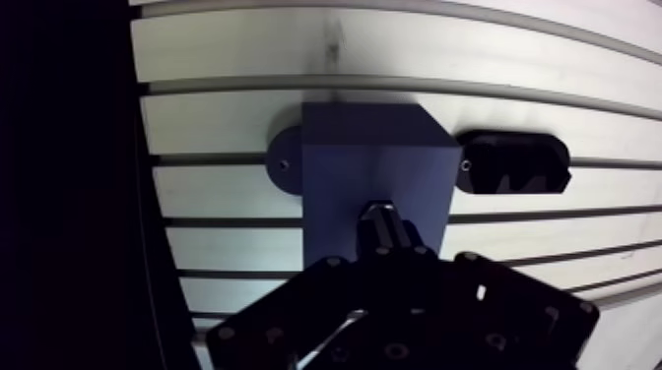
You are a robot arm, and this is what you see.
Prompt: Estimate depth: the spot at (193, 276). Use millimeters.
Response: approximately 292 mm

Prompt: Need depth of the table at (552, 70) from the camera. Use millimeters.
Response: approximately 217 mm

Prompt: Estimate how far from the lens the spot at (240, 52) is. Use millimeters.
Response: approximately 210 mm

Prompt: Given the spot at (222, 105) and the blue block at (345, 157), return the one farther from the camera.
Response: the spot at (222, 105)

